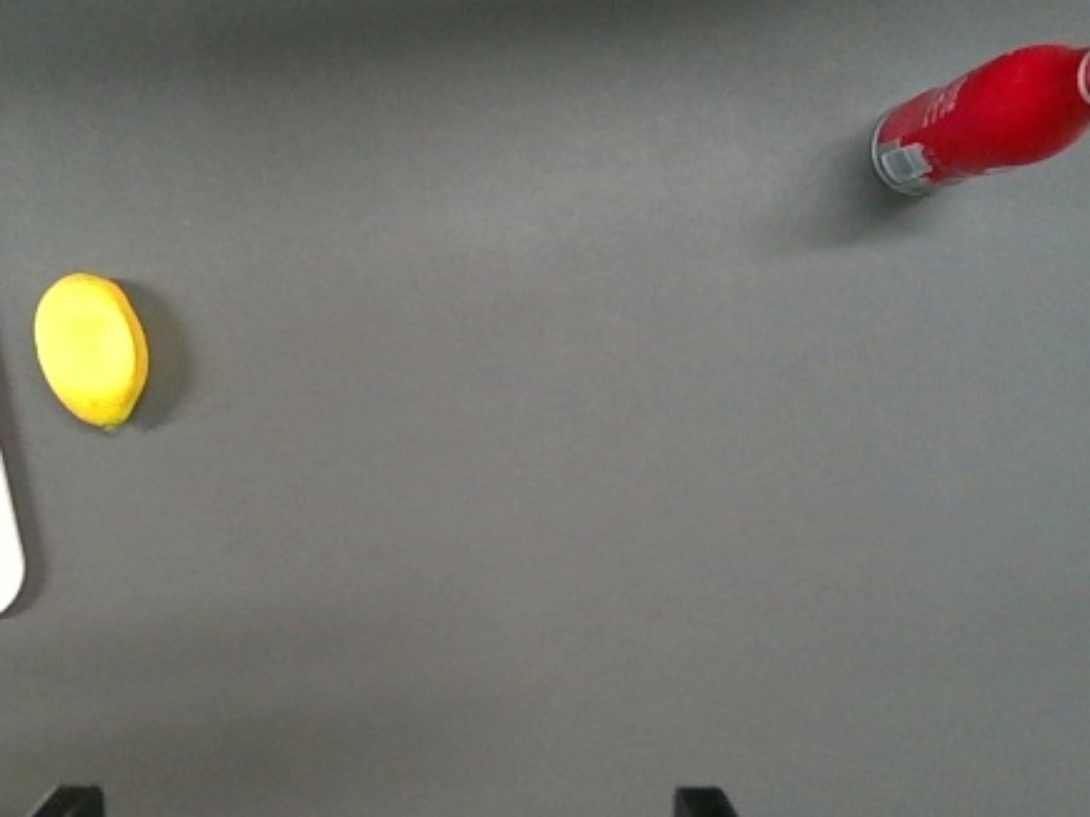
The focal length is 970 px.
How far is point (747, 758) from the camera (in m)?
0.605
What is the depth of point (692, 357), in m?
0.565
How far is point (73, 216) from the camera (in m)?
0.550
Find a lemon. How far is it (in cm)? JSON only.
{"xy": [91, 347], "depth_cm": 52.1}
